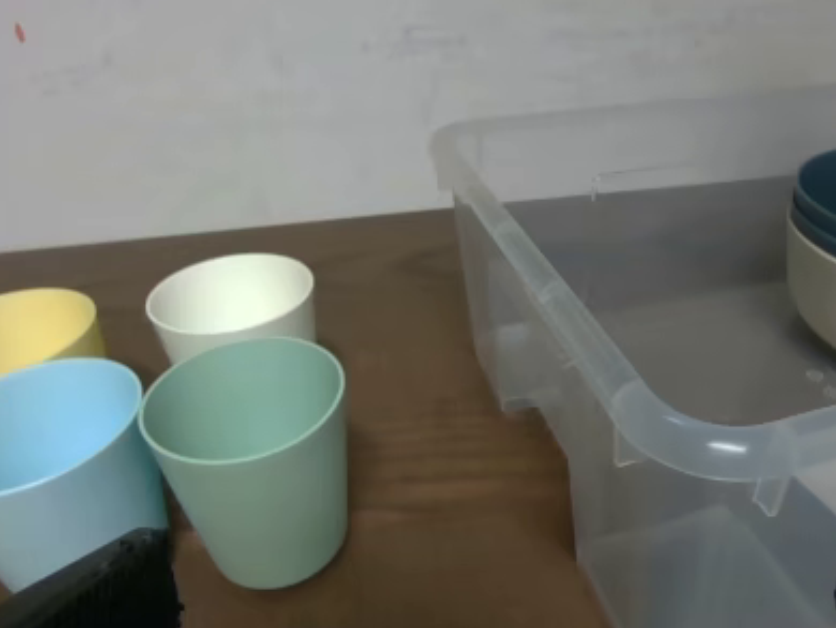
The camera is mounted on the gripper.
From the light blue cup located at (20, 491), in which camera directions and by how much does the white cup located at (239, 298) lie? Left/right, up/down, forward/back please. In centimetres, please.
right by 2.4 cm, up by 6.7 cm, forward by 13.6 cm
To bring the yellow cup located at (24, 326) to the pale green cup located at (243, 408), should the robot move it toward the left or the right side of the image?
right
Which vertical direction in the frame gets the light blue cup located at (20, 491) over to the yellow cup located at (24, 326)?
up
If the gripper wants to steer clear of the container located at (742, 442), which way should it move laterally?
left
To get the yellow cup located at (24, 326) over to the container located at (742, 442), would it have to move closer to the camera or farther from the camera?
closer
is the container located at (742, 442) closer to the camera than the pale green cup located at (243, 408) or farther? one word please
closer
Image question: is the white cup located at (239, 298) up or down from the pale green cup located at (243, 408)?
up
